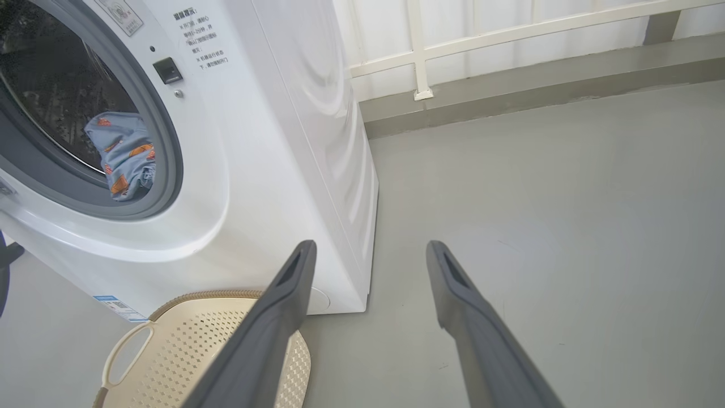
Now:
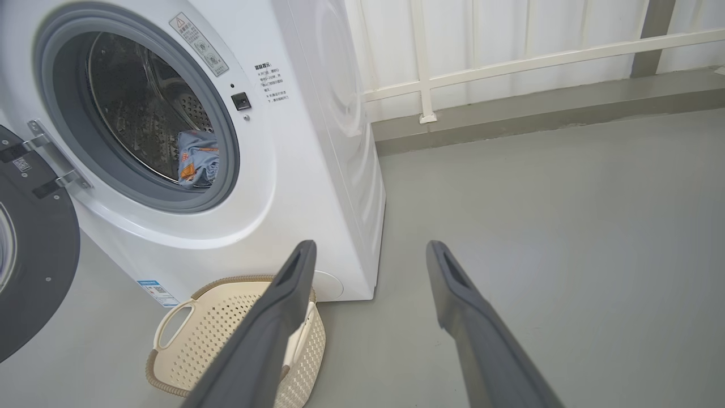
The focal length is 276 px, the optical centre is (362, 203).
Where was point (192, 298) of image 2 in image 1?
[150, 319]
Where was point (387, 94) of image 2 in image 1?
[375, 68]
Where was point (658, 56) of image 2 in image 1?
[675, 19]
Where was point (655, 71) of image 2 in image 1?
[671, 36]
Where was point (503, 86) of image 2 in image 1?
[506, 56]
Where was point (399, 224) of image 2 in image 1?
[393, 217]
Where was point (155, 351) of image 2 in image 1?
[104, 389]
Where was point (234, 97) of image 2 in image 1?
[158, 66]
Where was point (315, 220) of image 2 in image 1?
[287, 224]
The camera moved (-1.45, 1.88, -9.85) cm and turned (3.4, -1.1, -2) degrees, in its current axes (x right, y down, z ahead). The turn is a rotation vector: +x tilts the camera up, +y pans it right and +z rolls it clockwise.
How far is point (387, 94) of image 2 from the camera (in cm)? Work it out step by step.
Match in image 1: (375, 68)
Lens distortion: small
With the camera's turn undone = (375, 68) rotated by (-3.4, 1.1, 2) degrees = (384, 88)
Shift in y = 88 − 94 = -6 px, too small to triangulate
Depth by eye ≈ 102.6 cm
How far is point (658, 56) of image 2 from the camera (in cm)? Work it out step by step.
Match in image 1: (675, 19)
Lens distortion: too large to triangulate
Depth by eye ≈ 93.6 cm
